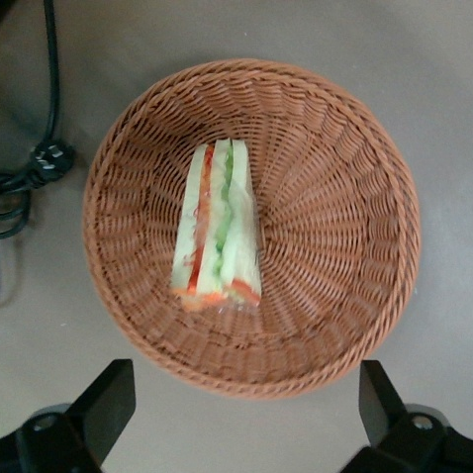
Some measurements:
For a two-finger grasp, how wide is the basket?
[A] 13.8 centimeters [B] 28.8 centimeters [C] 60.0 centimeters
B
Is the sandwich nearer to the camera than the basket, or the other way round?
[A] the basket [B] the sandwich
B
